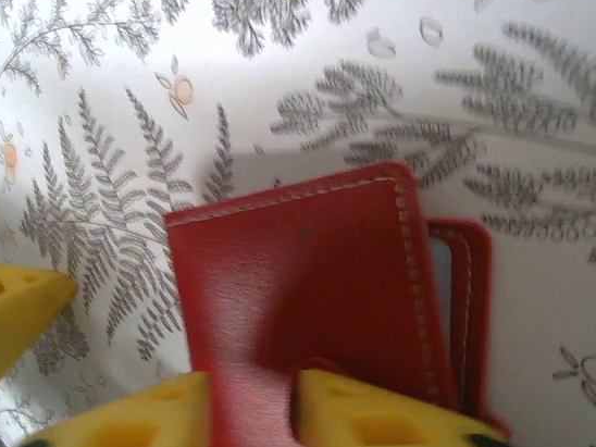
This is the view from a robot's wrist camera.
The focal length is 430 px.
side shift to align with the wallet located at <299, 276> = right 1 centimetre
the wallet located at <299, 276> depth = 9 centimetres
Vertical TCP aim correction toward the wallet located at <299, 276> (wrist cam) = up
